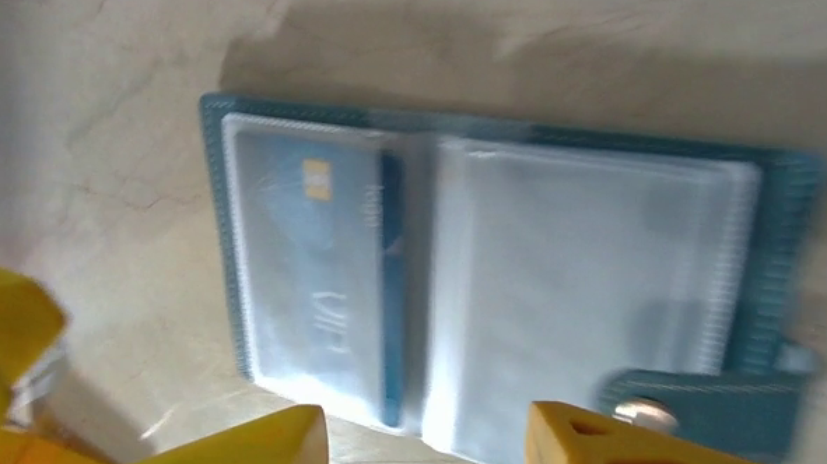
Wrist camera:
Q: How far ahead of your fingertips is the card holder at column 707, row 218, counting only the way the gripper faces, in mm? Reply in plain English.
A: The approach-axis offset between the TCP and the card holder at column 707, row 218 is 34 mm.
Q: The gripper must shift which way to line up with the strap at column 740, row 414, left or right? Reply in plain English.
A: To grasp the strap at column 740, row 414, the jaws have to slide right.
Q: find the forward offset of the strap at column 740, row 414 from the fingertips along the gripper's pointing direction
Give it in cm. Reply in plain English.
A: The along-axis distance from the fingertips to the strap at column 740, row 414 works out to 2.3 cm.
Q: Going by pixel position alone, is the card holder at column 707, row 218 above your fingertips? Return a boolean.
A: True.
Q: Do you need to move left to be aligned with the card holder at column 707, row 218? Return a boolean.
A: false
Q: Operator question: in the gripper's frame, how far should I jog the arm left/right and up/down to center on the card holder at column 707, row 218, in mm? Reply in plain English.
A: In the gripper's frame, pointing the fingers straight at the card holder at column 707, row 218 calls for a shift of 58 mm to the right and 24 mm up.
